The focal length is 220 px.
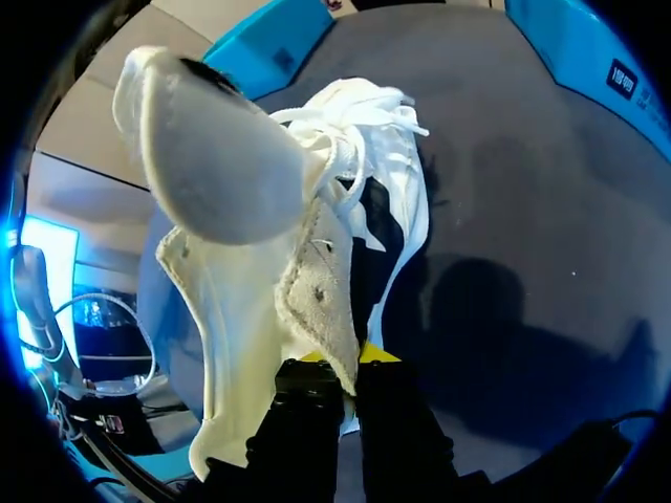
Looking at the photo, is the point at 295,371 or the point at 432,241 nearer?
the point at 295,371

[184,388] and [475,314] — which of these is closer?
[475,314]

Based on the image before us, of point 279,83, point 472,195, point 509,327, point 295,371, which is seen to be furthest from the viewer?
point 279,83

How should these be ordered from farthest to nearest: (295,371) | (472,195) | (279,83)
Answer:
1. (279,83)
2. (472,195)
3. (295,371)

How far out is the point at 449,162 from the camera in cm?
16.4

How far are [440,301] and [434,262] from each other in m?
0.03

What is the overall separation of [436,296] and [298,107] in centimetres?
29.7

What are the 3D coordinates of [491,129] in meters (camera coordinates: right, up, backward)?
(0.132, 0.121, -0.149)

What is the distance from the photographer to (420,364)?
0.15 meters

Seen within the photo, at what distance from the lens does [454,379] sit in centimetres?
13.7

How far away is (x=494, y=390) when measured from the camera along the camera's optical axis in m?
0.12

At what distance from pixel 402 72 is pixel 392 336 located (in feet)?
0.97

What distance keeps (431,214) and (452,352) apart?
10.9 centimetres

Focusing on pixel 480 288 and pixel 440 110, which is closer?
pixel 480 288

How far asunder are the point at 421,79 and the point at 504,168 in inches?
5.80

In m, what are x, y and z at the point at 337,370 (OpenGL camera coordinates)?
(-0.005, -0.042, -0.075)

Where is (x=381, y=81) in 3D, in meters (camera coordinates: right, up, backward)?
(0.038, 0.218, -0.206)

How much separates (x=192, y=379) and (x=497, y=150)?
21.11 inches

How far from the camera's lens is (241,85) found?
0.881ft

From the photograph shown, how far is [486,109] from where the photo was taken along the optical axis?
15.2 cm

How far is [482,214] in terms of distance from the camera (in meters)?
0.15

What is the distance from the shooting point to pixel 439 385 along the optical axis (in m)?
0.14

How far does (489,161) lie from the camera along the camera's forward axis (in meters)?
0.15
